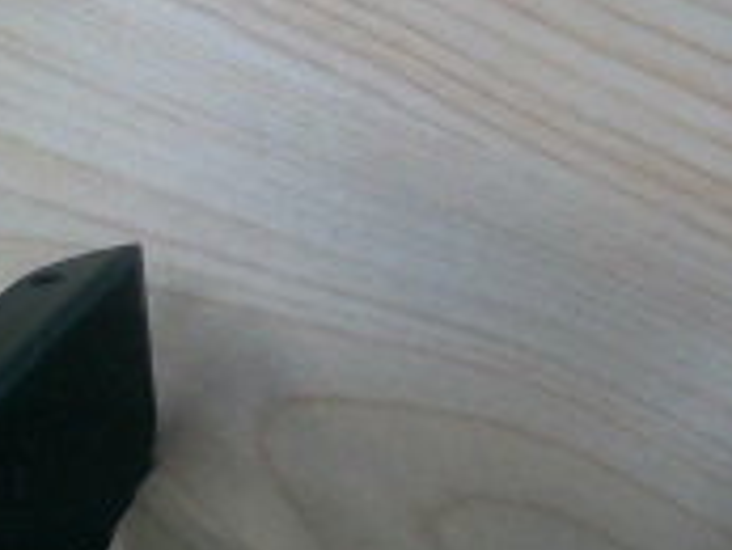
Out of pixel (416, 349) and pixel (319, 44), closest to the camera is pixel (416, 349).
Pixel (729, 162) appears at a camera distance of 4.6 inches.
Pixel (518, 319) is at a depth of 4.3 inches.
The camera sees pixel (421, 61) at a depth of 5.0 inches.
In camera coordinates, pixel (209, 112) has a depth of 4.9 inches.
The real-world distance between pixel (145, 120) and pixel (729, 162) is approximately 3.0 inches.
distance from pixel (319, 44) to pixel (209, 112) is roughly 0.7 inches
